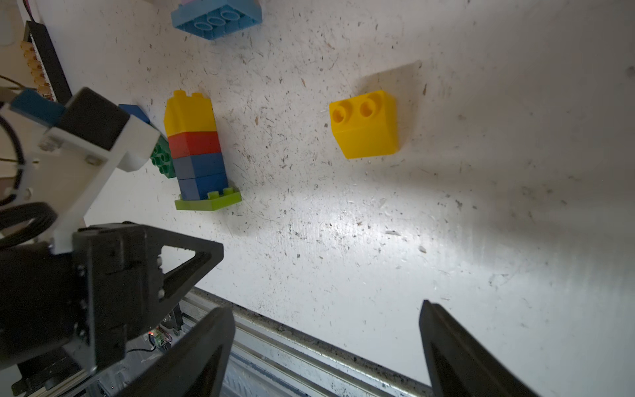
gripper to the Lego tower near (198,151) move?? left right up down fwd back
A) left: 0.114m, down: 0.030m and forward: 0.132m B) right: 0.114m, down: 0.030m and forward: 0.132m C) left: 0.114m, up: 0.030m and forward: 0.132m D) right: 0.114m, up: 0.030m and forward: 0.132m
C)
